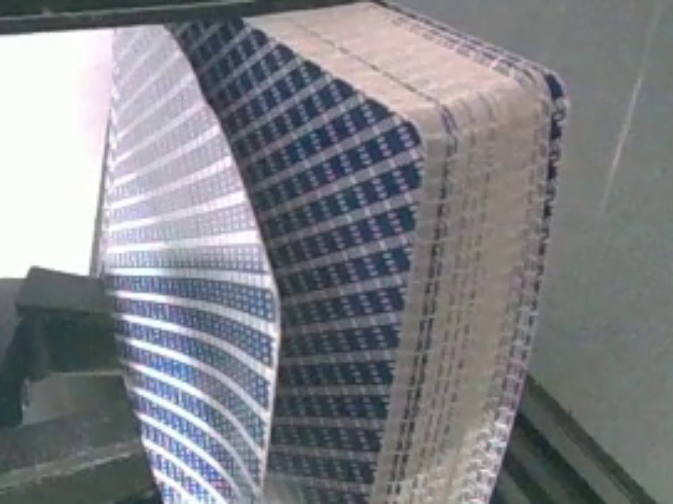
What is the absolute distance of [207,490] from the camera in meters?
0.120

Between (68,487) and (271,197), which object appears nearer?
(271,197)

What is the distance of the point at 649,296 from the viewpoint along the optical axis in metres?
0.275

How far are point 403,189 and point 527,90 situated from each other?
0.015 m

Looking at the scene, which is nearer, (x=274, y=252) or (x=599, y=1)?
(x=274, y=252)

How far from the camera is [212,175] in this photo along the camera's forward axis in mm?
118

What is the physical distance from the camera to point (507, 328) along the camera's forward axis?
103mm

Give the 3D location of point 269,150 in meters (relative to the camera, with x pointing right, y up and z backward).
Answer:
(-0.008, 0.012, -0.112)

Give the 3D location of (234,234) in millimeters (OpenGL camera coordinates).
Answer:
(-12, 2, -114)

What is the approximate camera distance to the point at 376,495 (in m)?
0.107

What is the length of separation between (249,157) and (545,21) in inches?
8.06

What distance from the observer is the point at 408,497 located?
0.355 feet

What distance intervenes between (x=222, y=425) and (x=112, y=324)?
0.174 feet

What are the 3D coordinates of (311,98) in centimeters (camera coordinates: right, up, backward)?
(-0.3, 1.6, -10.2)

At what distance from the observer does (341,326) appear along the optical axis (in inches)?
4.14

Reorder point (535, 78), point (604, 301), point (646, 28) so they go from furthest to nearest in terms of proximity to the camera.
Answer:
point (604, 301) > point (646, 28) > point (535, 78)

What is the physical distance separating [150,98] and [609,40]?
0.176 m

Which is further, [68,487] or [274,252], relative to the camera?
[68,487]

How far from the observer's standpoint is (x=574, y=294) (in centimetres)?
29.9

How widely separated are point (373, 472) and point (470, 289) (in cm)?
2.3

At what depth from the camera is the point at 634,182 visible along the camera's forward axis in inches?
10.90

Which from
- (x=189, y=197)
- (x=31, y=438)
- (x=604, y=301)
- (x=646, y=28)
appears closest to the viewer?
(x=189, y=197)

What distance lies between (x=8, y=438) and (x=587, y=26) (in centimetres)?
20.7
